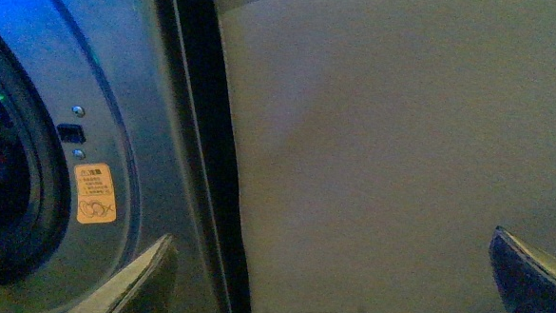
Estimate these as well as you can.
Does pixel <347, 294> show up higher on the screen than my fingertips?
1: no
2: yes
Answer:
1
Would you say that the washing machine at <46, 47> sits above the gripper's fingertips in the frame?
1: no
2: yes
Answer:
2
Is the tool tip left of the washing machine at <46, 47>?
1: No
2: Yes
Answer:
1
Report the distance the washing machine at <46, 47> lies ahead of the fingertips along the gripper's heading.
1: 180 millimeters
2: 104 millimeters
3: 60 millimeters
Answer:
1
